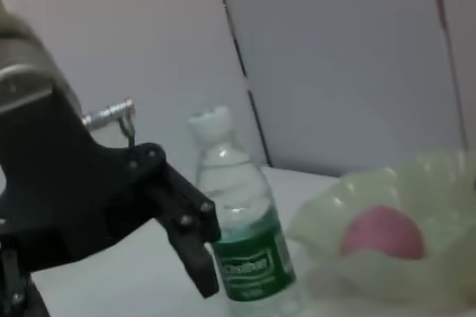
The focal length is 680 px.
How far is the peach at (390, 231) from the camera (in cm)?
53.3
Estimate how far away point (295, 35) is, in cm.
81.0
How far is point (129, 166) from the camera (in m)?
0.335
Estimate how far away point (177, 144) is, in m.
0.958
